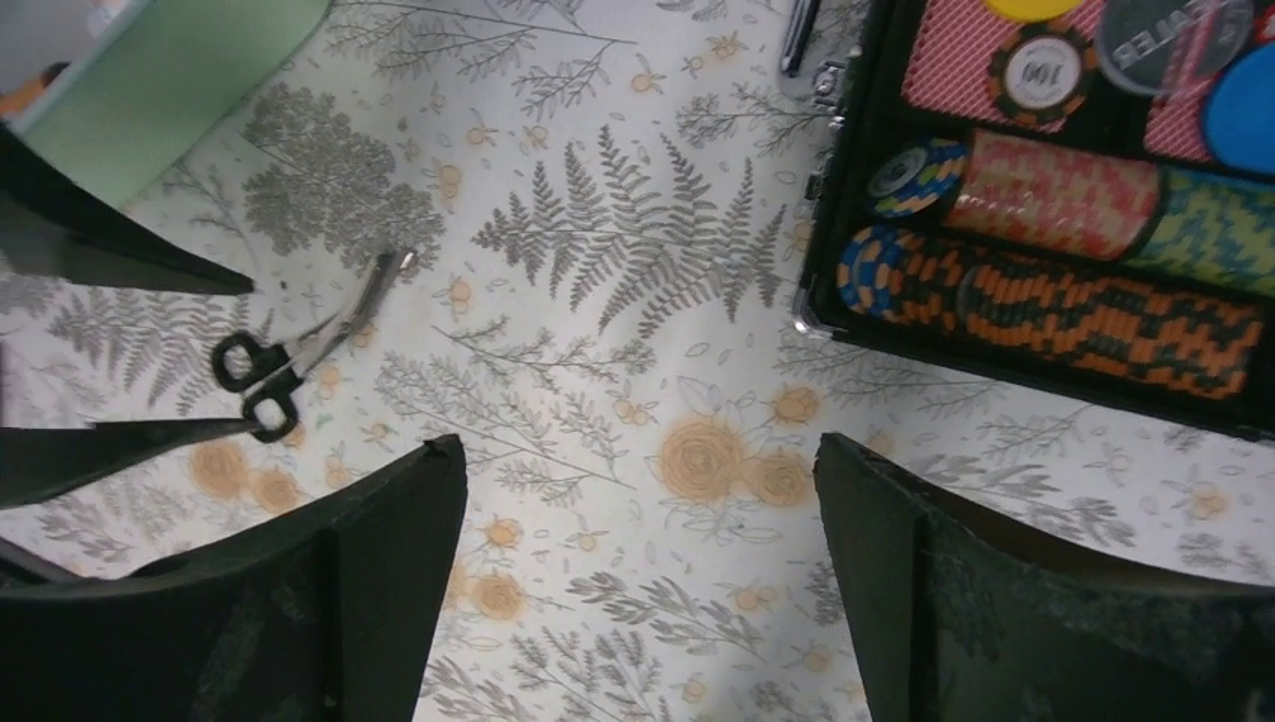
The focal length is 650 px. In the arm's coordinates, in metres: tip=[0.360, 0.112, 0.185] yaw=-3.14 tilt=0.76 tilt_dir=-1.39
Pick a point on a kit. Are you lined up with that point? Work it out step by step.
Kit: pixel (1042, 188)
Going straight down, the gripper lands at: (705, 359)
Offset right in the picture ≈ 0.133 m
Offset up in the picture ≈ 0.074 m
Picture right, in the arm's axes = (cos(yaw), sin(yaw)) = (cos(-3.14), sin(-3.14)) = (-1.000, -0.002)
Picture up, in the arm's axes = (-sin(yaw), cos(yaw)) = (0.002, -1.000)
Move = offset right * picture right + offset up * picture up = 0.133 * (-1.000, -0.002) + 0.074 * (0.002, -1.000) = (-0.133, -0.074) m
Target = tip + move = (0.360, 0.112) + (-0.133, -0.074) = (0.227, 0.038) m
Distance to move = sqrt((-0.133)^2 + (-0.074)^2) = 0.152 m
Lined up (within 0.02 m)? 0.152 >= 0.02, so no
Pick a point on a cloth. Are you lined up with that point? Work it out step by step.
Cloth: pixel (564, 139)
Going straight down, the gripper lands at: (705, 359)
Offset right in the picture ≈ -0.071 m
Offset up in the picture ≈ 0.109 m
Picture right, in the arm's axes = (cos(yaw), sin(yaw)) = (cos(-3.14), sin(-3.14)) = (-1.000, -0.002)
Picture up, in the arm's axes = (-sin(yaw), cos(yaw)) = (0.002, -1.000)
Move = offset right * picture right + offset up * picture up = -0.071 * (-1.000, -0.002) + 0.109 * (0.002, -1.000) = (0.071, -0.109) m
Target = tip + move = (0.360, 0.112) + (0.071, -0.109) = (0.431, 0.003) m
Distance to move = sqrt(0.071^2 + (-0.109)^2) = 0.130 m
Lined up (within 0.02 m)? 0.130 >= 0.02, so no
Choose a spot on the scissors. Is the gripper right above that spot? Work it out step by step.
Scissors: pixel (280, 364)
Going straight down, the gripper lands at: (705, 359)
Offset right in the picture ≈ -0.240 m
Offset up in the picture ≈ -0.007 m
Picture right, in the arm's axes = (cos(yaw), sin(yaw)) = (cos(-3.14), sin(-3.14)) = (-1.000, -0.002)
Picture up, in the arm's axes = (-sin(yaw), cos(yaw)) = (0.002, -1.000)
Move = offset right * picture right + offset up * picture up = -0.240 * (-1.000, -0.002) + (-0.007) * (0.002, -1.000) = (0.240, 0.007) m
Target = tip + move = (0.360, 0.112) + (0.240, 0.007) = (0.600, 0.119) m
Distance to move = sqrt(0.240^2 + 0.007^2) = 0.240 m
Lined up (within 0.02 m)? 0.240 >= 0.02, so no
